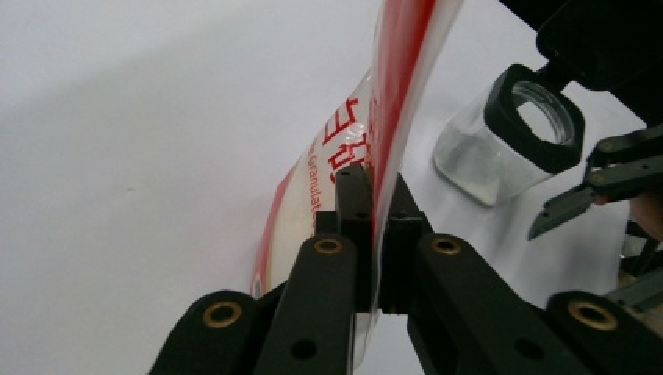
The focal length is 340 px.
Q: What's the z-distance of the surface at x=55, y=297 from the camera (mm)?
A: I'd say 169 millimeters.
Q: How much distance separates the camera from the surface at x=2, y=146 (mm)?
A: It's roughly 188 millimeters from the lens.
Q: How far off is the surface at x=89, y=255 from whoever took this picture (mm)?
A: It's 181 millimeters away.
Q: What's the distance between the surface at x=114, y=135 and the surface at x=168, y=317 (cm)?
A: They're about 11.8 centimeters apart.
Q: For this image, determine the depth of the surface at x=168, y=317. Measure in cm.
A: Looks like 18.2 centimeters.
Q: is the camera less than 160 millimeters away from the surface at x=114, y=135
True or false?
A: false
